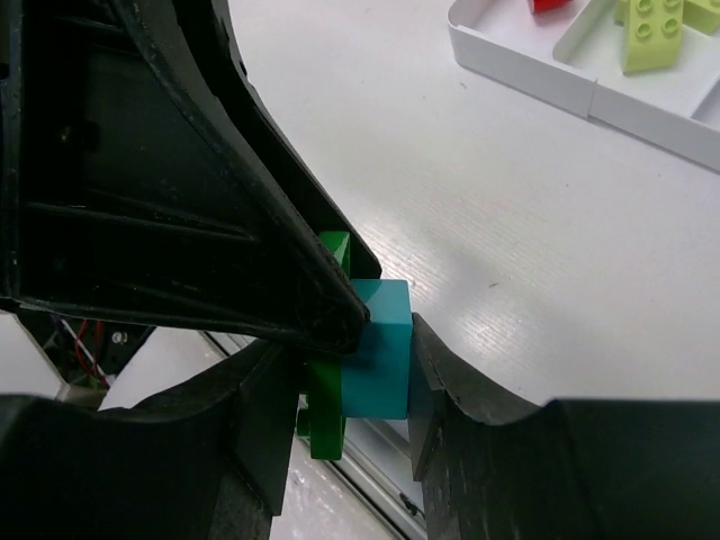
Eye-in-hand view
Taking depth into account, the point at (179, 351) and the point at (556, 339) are 0.301 metres apart.
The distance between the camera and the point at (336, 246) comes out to 0.138 metres.
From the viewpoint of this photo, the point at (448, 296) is 0.324 metres away.
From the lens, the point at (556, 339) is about 0.292 metres away.
